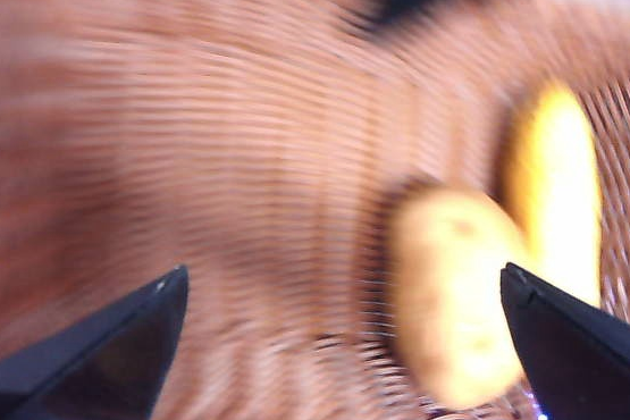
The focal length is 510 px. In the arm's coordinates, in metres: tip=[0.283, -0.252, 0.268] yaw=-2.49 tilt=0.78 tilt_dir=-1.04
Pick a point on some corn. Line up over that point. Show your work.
Corn: at (555, 189)
Where the gripper would land: (320, 332)
Error right in the picture ≈ 0.102 m
Error up in the picture ≈ 0.058 m
Picture right, in the arm's axes = (cos(yaw), sin(yaw)) = (cos(-2.49), sin(-2.49)) = (-0.795, -0.606)
Picture up, in the arm's axes = (-sin(yaw), cos(yaw)) = (0.606, -0.795)
Move = error right × picture right + error up × picture up = 0.102 × (-0.795, -0.606) + 0.058 × (0.606, -0.795) = (-0.046, -0.108) m
Target = tip + move = (0.283, -0.252) + (-0.046, -0.108) = (0.237, -0.360) m
Length of the move = √((-0.046)² + (-0.108)²) = 0.117 m
Lined up before the move (within 0.02 m)? 0.117 ≥ 0.02, so no
